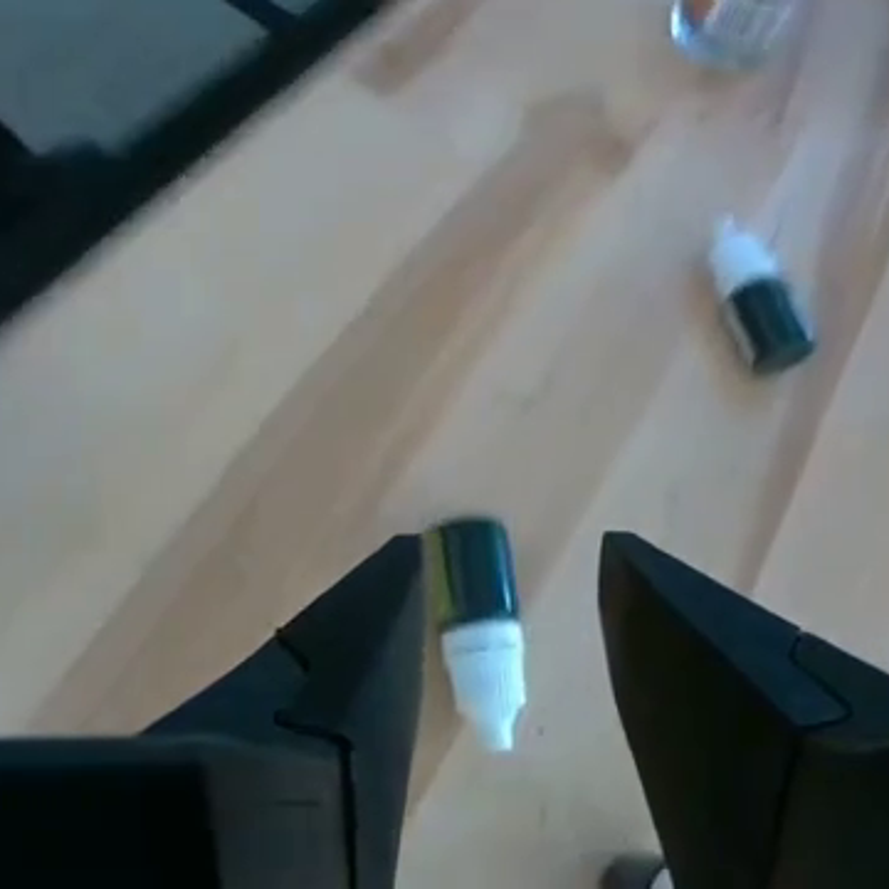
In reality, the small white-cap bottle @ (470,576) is 17 mm wide.
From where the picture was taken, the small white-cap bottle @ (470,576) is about 170 mm away.
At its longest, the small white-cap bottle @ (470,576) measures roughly 47 mm.
